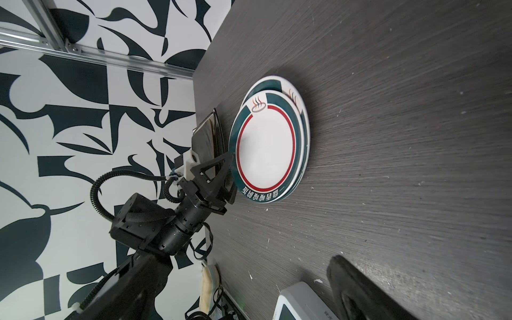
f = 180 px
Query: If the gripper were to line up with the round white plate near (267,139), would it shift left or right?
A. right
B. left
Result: A.
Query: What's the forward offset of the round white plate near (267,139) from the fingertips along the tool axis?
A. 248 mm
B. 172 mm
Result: A.
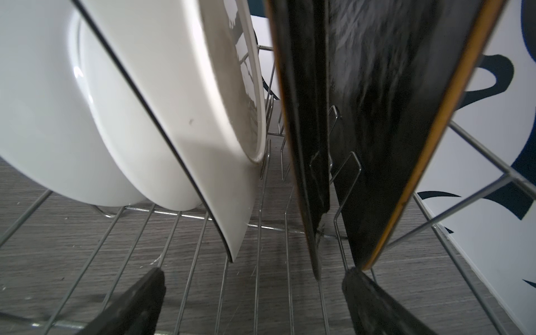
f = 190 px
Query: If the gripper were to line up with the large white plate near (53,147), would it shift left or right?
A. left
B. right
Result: A.
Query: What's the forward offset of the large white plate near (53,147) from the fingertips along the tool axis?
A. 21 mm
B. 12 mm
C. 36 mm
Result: C.
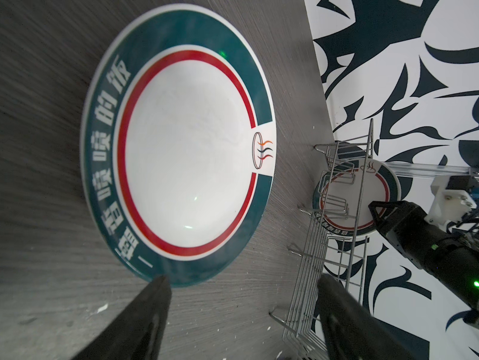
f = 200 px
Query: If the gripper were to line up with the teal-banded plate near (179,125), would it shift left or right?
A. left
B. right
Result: A.
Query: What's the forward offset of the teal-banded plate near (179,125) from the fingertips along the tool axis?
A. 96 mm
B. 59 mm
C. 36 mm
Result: A.
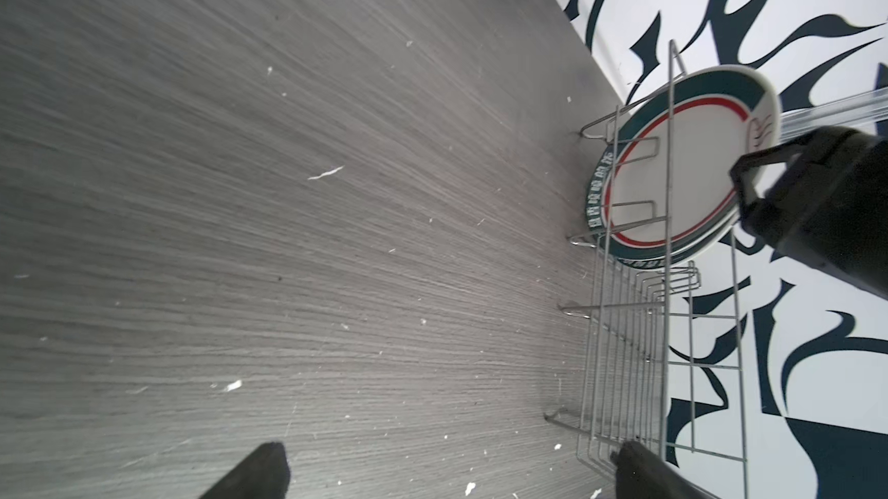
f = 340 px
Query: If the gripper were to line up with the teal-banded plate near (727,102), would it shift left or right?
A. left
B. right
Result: B.
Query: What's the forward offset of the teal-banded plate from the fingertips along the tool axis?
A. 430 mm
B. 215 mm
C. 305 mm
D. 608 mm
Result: C.
